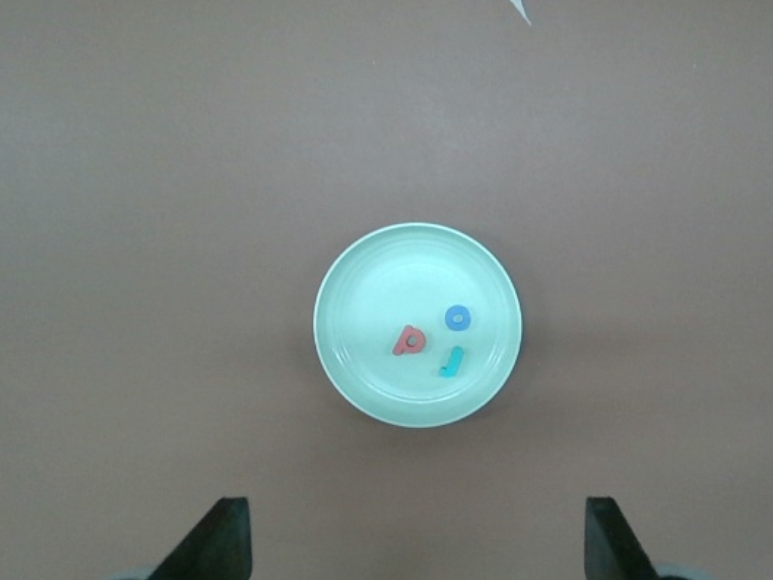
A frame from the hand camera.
Operator: Going 70 centimeters along the direction the fingers point: short of the green plate at pixel (x=416, y=309) still? Write 1 for yes and 0 for no.
Robot: 0
Operator: How much left-right adjustment before the fingers are lined up with the green plate at pixel (x=416, y=309), in centimetres? Round it.
Robot: Left by 3 centimeters.
